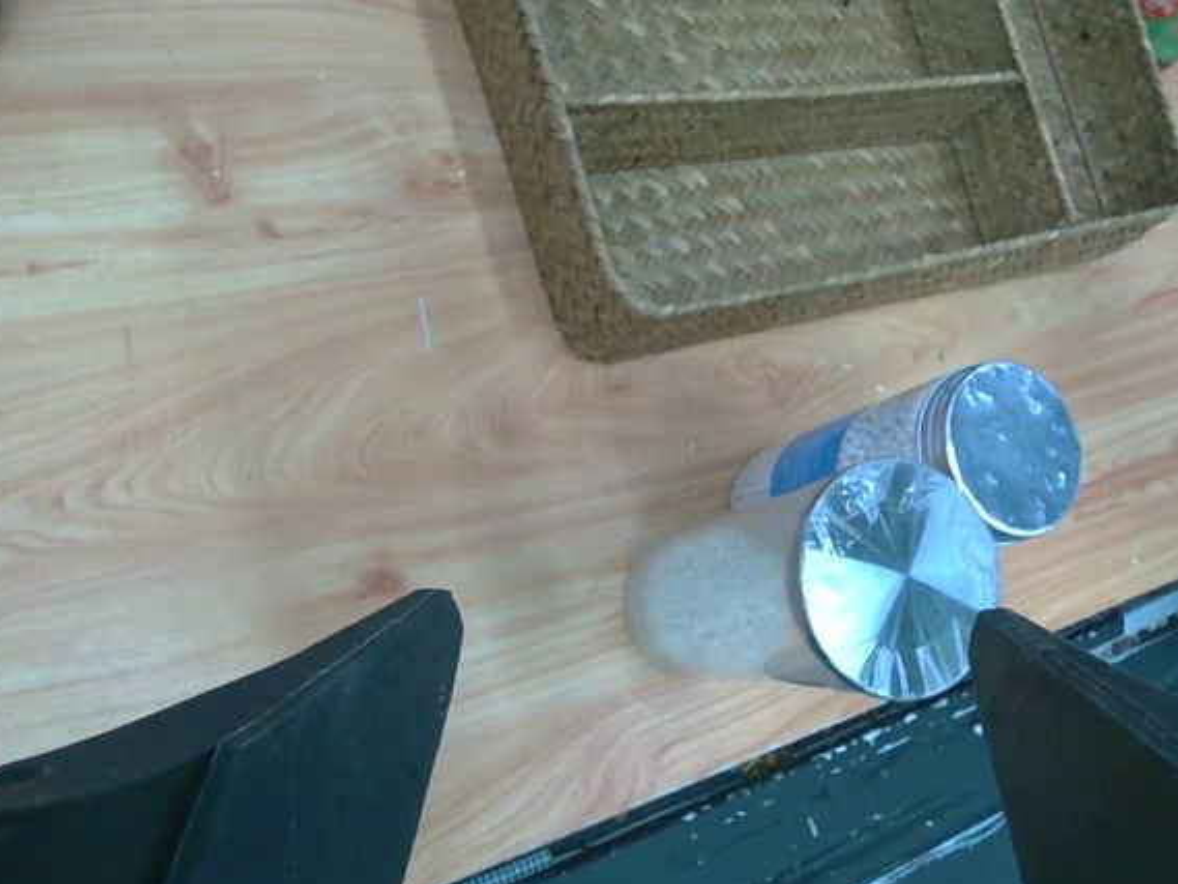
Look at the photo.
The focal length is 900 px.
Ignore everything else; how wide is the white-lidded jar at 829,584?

Around 0.060 metres

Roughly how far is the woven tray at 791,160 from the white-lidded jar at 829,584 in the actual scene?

Around 0.281 metres

